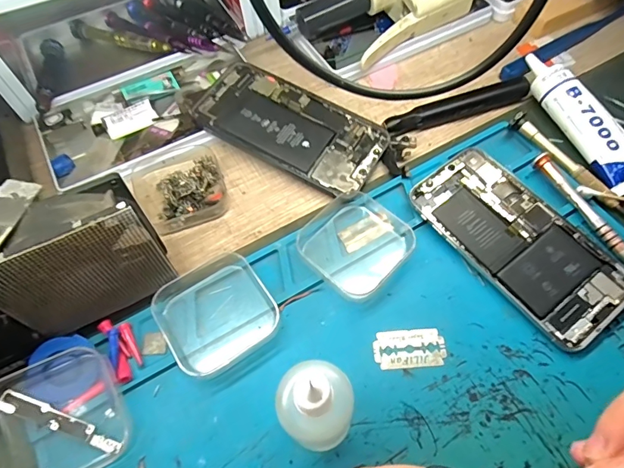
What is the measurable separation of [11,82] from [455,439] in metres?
0.391

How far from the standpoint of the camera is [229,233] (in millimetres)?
309

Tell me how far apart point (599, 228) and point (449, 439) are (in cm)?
17.2

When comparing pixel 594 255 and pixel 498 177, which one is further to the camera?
pixel 498 177

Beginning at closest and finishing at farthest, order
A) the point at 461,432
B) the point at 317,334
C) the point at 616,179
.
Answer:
the point at 461,432, the point at 317,334, the point at 616,179

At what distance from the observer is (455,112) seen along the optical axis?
1.109 feet

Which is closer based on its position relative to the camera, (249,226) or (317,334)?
(317,334)

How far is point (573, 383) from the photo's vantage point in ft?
0.791

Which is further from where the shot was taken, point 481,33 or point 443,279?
point 481,33

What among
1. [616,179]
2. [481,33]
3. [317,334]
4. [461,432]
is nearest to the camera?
[461,432]

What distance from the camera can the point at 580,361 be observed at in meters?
0.246

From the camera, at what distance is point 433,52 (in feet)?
1.287

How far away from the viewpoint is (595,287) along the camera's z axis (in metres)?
0.261

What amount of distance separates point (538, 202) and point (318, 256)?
0.155 meters

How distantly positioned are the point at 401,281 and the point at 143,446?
0.176 metres

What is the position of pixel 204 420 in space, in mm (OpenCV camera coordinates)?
(-59, 103, 242)

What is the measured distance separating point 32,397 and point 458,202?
280 millimetres

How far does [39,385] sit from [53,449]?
0.114 ft

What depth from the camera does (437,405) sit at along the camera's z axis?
239 millimetres

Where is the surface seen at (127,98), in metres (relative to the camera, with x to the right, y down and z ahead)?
(-0.156, -0.115, 0.372)

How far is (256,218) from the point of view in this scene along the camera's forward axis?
12.40 inches

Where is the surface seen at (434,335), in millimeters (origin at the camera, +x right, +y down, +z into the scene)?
(75, 61, 259)

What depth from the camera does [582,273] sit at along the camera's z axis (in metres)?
0.264
